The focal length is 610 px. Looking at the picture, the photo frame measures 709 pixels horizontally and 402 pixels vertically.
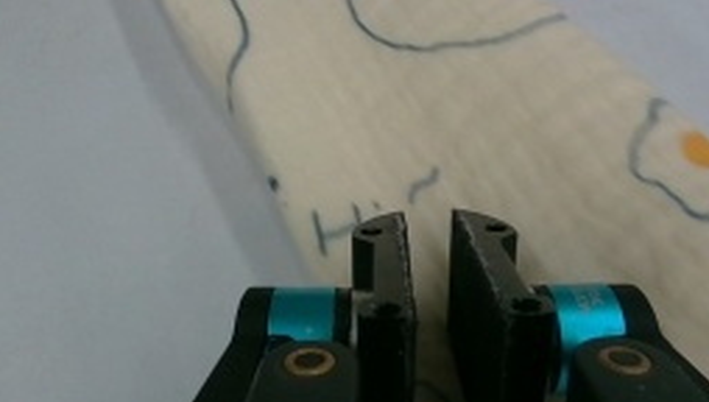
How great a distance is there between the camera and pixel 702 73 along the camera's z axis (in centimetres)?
12.9

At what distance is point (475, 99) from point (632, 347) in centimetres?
7.0

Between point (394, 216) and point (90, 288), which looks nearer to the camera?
point (394, 216)

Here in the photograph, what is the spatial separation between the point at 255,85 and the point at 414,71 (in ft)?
0.139

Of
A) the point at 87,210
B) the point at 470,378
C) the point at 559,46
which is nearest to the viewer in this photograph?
the point at 470,378

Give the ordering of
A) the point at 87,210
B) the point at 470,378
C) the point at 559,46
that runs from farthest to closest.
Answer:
the point at 87,210, the point at 559,46, the point at 470,378

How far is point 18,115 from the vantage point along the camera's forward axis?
0.175m

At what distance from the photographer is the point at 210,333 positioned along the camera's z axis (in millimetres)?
125

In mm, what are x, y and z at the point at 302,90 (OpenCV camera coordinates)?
(-12, -26, 149)

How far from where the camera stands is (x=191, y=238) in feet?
0.455

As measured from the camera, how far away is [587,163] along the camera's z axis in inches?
4.10

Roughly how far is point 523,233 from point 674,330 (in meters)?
0.028

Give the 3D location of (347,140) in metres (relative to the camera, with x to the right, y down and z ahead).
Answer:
(-0.001, -0.013, 0.133)

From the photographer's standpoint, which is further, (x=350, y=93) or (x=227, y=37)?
(x=227, y=37)

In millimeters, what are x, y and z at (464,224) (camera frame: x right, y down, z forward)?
(18, 4, 96)

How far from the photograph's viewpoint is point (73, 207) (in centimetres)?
15.2

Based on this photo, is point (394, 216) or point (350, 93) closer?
point (394, 216)

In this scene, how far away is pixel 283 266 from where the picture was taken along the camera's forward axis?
119 millimetres

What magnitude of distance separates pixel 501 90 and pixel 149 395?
9.4cm

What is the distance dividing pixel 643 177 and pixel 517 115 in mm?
28

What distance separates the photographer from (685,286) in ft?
0.295

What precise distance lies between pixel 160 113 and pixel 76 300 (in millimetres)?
53

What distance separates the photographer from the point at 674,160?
9.8 cm
